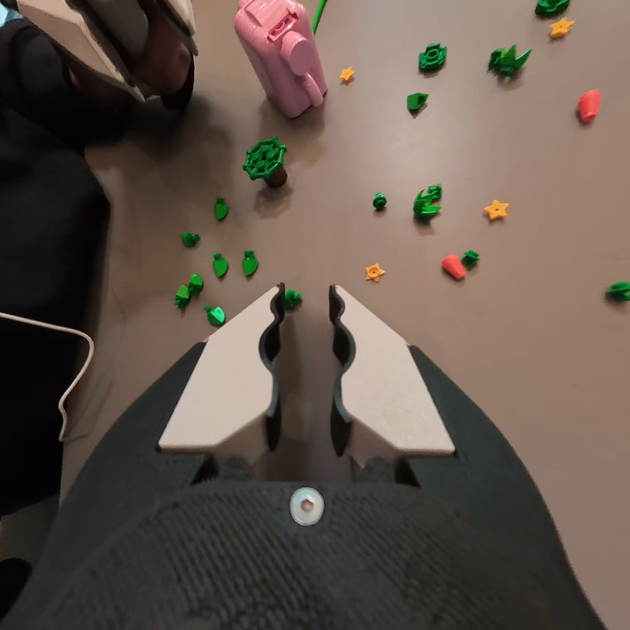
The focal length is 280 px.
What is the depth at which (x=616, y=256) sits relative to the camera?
0.399 ft

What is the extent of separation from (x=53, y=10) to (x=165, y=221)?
11.6 centimetres

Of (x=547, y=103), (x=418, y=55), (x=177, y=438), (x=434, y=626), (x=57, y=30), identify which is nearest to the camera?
(x=434, y=626)

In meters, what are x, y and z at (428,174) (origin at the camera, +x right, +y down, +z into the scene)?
(0.063, -0.079, 0.157)

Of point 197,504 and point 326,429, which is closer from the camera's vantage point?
point 197,504

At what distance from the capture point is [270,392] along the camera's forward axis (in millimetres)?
76

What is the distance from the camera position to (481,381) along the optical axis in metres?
0.126

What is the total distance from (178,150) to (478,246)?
24.3 cm

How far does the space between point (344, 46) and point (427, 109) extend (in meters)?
0.091

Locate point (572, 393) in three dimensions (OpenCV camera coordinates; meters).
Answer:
(0.102, 0.031, 0.115)

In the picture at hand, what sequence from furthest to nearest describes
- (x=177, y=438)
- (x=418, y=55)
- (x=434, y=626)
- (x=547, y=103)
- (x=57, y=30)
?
1. (x=418, y=55)
2. (x=547, y=103)
3. (x=57, y=30)
4. (x=177, y=438)
5. (x=434, y=626)

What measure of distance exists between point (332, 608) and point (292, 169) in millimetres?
206

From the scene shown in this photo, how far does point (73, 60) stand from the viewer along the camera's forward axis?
20.1 cm

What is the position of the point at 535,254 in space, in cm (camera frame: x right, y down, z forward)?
(10.1, -2.8, 13.1)

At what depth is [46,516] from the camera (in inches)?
10.00

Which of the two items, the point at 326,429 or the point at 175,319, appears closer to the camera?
the point at 326,429

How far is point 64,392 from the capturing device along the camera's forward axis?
0.673 feet

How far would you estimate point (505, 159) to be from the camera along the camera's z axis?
0.146 metres

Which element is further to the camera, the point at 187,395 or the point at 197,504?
the point at 187,395

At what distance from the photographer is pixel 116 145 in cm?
26.6

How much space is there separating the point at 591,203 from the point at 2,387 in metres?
0.339

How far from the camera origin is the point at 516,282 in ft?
0.430

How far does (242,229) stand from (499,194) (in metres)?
0.150
